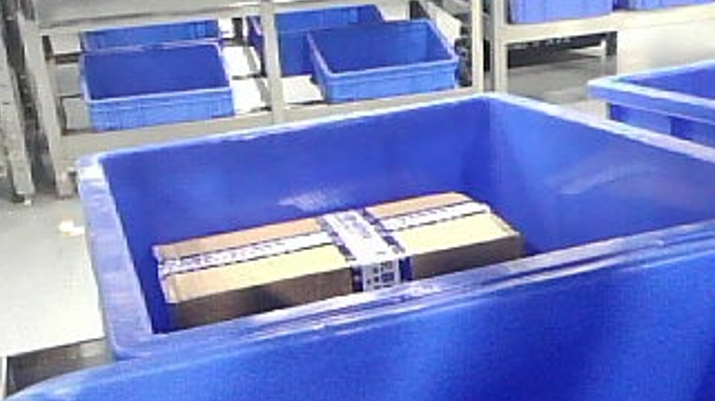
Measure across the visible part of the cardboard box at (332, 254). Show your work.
Real span ≈ 24.2 cm
Edge pixels: (163, 288), (502, 221)
Span in pixels = √((502 − 163)² + (288 − 221)²) = 346 px
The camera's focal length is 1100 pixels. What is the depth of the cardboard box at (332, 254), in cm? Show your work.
Depth = focal length × real span / span in pixels = 1100 × 24.2 / 346 = 76.9 cm
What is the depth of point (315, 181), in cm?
88.8
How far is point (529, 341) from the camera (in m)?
0.45
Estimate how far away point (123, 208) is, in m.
0.84
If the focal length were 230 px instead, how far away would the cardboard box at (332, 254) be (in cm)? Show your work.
Depth = focal length × real span / span in pixels = 230 × 24.2 / 346 = 16.1 cm
